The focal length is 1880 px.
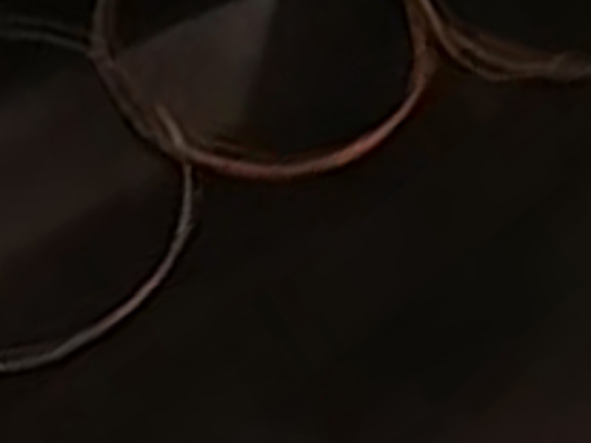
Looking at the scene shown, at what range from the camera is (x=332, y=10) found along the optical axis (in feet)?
2.923

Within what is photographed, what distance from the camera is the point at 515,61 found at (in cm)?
37.3

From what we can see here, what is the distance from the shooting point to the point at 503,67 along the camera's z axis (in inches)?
14.69

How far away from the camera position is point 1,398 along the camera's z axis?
3.101ft
